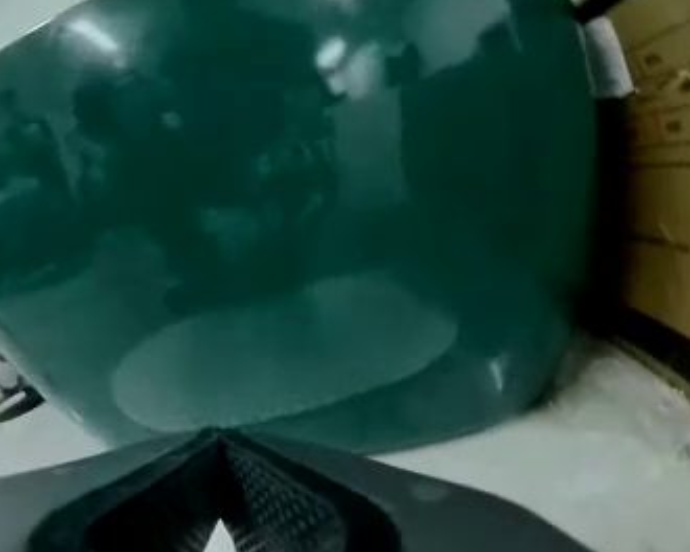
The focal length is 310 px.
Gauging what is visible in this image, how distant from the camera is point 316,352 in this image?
33.4 centimetres

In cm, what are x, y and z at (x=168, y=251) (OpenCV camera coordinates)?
(-16.8, -2.4, 27.4)

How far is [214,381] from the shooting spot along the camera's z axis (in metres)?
0.333

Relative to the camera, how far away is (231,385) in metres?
0.337

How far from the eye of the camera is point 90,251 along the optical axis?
258 mm

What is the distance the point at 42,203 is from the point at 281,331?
0.981 feet

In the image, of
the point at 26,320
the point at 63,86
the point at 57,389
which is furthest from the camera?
the point at 57,389

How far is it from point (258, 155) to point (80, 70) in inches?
7.81

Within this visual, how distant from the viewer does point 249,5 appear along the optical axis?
216 mm

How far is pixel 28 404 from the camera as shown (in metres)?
0.512

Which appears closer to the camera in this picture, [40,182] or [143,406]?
[40,182]

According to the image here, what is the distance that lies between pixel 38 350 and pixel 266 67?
453 mm

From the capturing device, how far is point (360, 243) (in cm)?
30.3

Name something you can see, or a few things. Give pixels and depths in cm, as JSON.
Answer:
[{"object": "tub wall", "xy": [279, 174], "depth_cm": 27.0}]

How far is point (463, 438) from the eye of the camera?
0.413 metres

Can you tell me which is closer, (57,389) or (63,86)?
(63,86)

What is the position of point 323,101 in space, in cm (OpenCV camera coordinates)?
(-1.1, -14.7, 25.6)

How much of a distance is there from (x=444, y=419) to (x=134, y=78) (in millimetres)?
503
